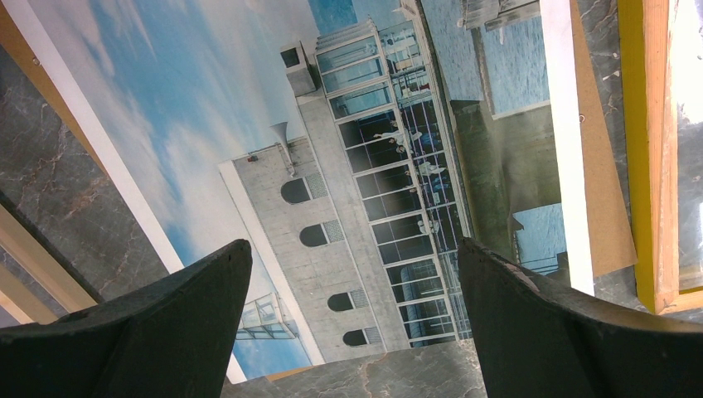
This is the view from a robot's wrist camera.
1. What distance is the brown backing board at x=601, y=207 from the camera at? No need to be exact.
23 cm
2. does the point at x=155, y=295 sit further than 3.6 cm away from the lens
yes
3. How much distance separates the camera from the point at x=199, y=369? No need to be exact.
10 cm
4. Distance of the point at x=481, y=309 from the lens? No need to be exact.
12 cm
